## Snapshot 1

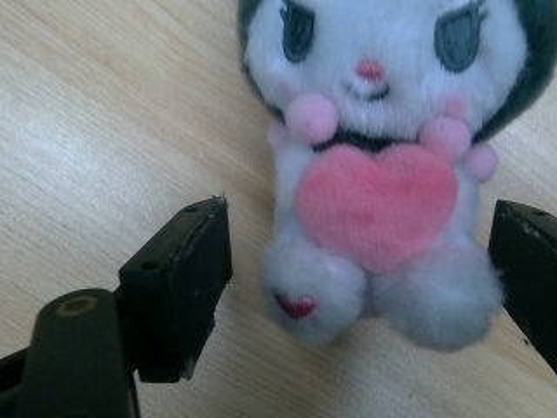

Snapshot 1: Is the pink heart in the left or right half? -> right
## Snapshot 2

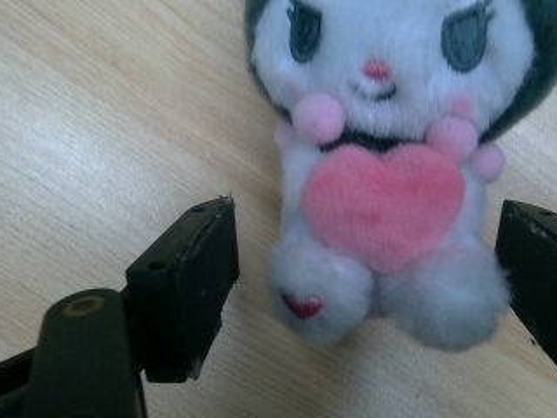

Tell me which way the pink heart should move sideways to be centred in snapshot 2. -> left
